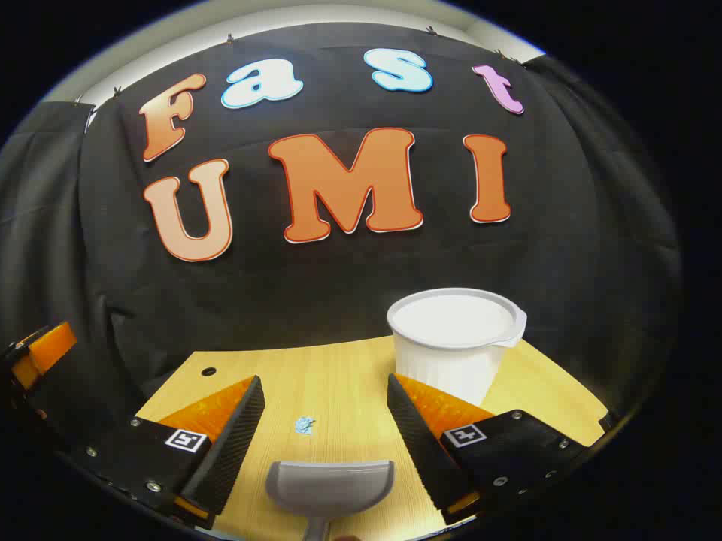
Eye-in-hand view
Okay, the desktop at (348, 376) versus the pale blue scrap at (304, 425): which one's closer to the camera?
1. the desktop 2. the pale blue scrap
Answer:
2.
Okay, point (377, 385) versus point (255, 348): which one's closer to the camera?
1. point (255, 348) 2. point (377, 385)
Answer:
2.
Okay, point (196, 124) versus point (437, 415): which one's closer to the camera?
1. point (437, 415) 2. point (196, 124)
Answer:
1.
